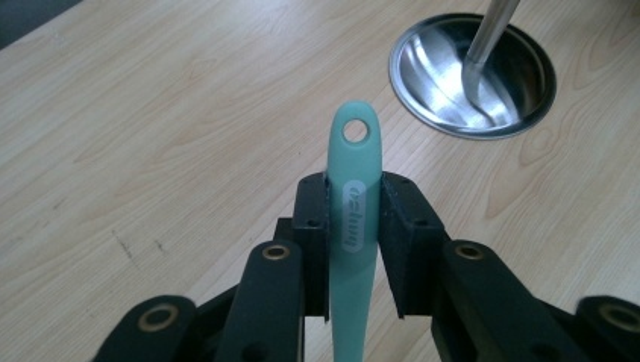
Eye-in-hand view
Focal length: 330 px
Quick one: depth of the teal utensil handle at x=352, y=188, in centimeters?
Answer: about 10.2 cm
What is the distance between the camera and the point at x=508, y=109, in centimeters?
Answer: about 28.0 cm
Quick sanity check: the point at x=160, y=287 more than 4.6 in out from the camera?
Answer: yes
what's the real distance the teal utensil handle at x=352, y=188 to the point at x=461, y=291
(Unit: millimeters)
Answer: about 47 mm
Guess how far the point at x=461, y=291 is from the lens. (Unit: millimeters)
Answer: about 62 mm
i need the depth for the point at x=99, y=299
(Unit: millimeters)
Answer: about 239 mm
